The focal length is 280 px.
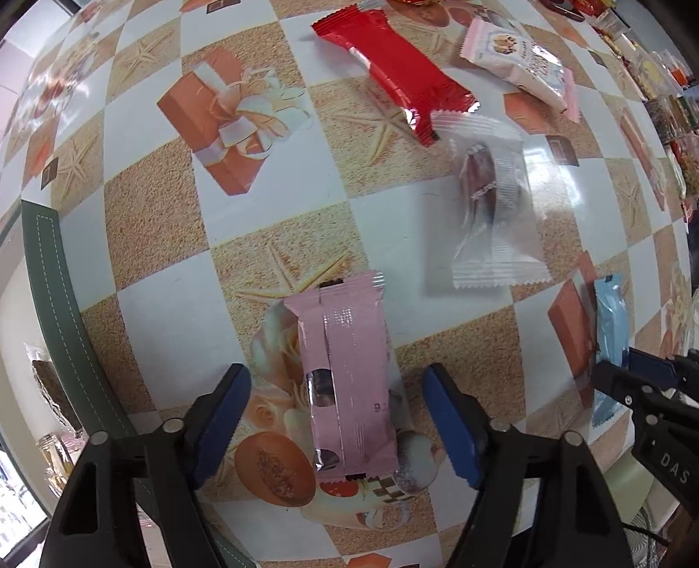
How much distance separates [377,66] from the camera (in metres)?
0.10

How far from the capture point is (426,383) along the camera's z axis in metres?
0.11

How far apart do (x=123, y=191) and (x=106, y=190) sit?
0.055 feet

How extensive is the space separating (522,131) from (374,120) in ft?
0.28

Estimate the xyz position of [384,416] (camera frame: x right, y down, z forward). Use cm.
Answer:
(1.5, 5.3, 10.4)

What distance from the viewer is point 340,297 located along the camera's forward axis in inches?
4.29

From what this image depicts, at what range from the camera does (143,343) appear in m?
0.11

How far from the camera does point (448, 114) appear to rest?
10.1 cm

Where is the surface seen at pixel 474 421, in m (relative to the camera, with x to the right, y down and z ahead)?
(0.038, 0.041, 0.073)

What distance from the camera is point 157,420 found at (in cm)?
10.9

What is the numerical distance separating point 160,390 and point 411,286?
0.13 meters

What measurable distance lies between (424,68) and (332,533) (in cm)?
24.4

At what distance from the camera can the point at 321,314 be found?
107 mm

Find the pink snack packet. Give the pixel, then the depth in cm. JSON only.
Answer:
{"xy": [348, 377], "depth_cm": 10.4}

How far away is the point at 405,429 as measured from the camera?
116mm

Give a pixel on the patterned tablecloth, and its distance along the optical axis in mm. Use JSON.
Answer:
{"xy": [169, 221], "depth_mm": 108}
